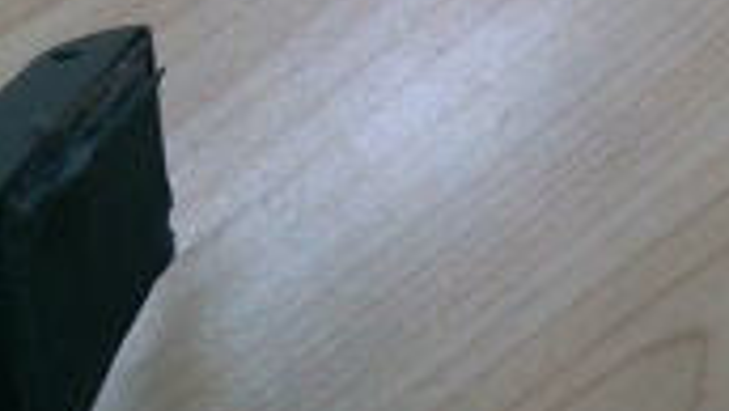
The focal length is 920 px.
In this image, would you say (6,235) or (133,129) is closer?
(6,235)

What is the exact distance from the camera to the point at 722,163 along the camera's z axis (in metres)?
0.138

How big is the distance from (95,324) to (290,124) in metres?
0.053

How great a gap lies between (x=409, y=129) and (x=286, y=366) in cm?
3.8

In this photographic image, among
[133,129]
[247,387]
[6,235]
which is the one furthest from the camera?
[247,387]

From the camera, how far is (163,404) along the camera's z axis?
122 millimetres

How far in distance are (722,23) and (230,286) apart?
9.0 centimetres

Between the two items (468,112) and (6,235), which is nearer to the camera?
(6,235)

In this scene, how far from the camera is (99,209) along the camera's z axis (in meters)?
0.090

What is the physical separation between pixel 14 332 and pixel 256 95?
0.067 m

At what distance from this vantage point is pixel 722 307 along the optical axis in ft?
0.430

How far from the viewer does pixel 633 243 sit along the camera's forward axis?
13.3 cm

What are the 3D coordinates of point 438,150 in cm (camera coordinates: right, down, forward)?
(1.1, -0.8, 13.6)

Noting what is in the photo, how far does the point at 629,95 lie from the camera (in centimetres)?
14.1

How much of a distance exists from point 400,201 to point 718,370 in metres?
0.050

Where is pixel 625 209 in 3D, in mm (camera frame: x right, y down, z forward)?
(39, 0, 135)

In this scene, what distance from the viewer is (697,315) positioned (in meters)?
0.130

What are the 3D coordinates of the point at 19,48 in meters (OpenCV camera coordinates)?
(-0.051, -0.023, 0.137)

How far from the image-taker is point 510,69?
0.141 meters

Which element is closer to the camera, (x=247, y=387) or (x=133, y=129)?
(x=133, y=129)

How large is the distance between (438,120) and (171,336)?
4.9 cm

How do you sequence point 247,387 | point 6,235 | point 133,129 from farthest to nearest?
point 247,387
point 133,129
point 6,235

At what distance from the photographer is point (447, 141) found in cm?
13.7
